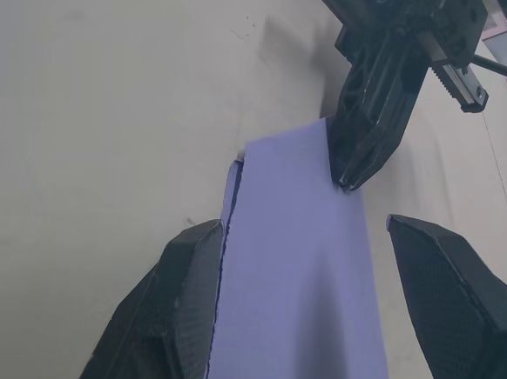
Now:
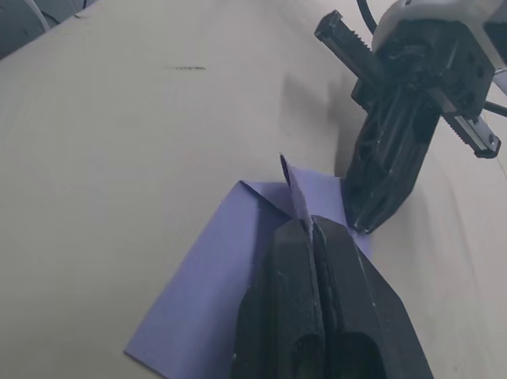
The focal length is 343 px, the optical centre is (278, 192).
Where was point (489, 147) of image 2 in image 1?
[476, 100]
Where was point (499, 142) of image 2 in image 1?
[486, 95]
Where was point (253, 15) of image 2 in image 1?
out of view
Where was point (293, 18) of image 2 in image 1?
out of view
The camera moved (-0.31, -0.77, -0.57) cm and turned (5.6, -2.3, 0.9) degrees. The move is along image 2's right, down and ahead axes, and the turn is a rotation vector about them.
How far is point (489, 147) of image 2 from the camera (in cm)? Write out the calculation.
Same point in image 1: (476, 100)
Lens distortion: small
With the camera's turn undone = (476, 100) rotated by (-5.6, 2.3, -0.9) degrees = (489, 130)
Parallax in y = 130 - 147 = -17 px
Pixels from centre = 130 - 192 = -62 px
Depth = (focal length × move down - pixels from centre × move ahead) / parallax = (343 × (-0.77) - (-62) × (-0.57)) / (-17) = (-264.11 - 35.34) / (-17) = -299.45 / (-17) = 17.6 cm
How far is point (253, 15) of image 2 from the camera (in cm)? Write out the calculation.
Same point in image 1: out of view, so can't triangulate
Estimated depth ≈ 19.2 cm
